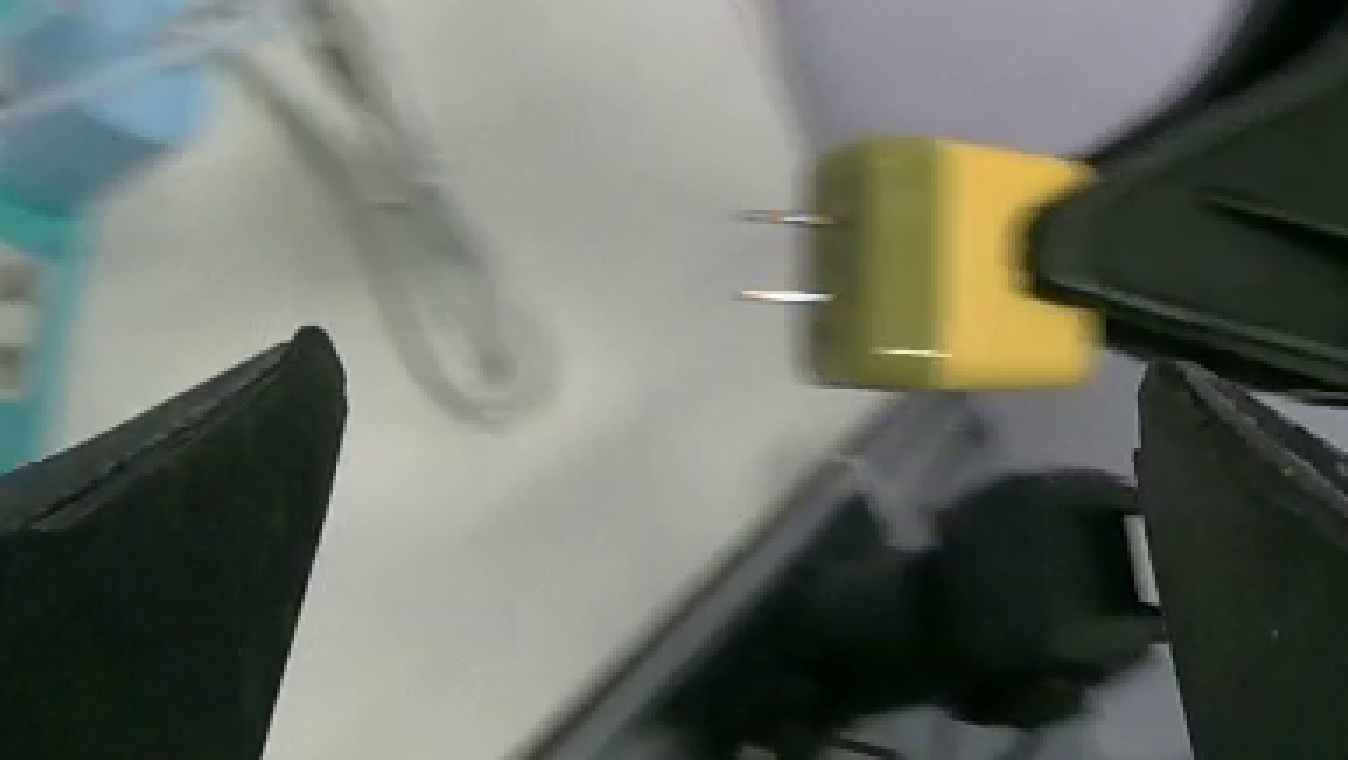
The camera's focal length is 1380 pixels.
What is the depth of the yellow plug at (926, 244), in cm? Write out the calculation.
Physical span ≈ 4.1 cm
Edges: (926, 138), (926, 390)
Span in pixels = 390 - 138 = 252 px
Distance from the camera = focal length × physical span / span in pixels = 1380 × 4.1 / 252 = 22.5 cm
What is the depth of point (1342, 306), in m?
0.242
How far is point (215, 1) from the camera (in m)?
0.425
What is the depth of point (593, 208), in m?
0.576
